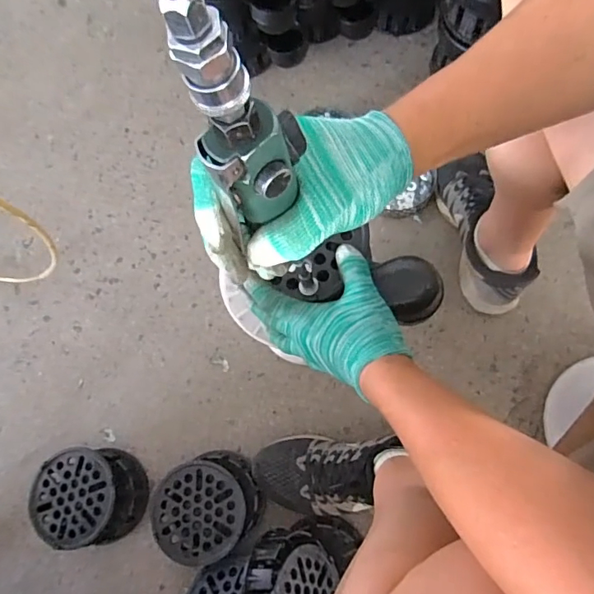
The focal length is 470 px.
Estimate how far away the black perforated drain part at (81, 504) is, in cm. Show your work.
Opposite edges: (28, 499), (148, 499)
True size ≈ 18.0 cm
Size in the image = 148 - 28 = 120 px
Distance from the camera = focal length * true size / size in the image = 470 * 18.0 / 120 = 70.5 cm
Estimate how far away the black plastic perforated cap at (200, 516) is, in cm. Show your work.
Opposite edges: (206, 452), (206, 566)
True size ≈ 16.8 cm
Size in the image = 566 - 452 = 114 px
Distance from the camera = focal length * true size / size in the image = 470 * 16.8 / 114 = 69.3 cm
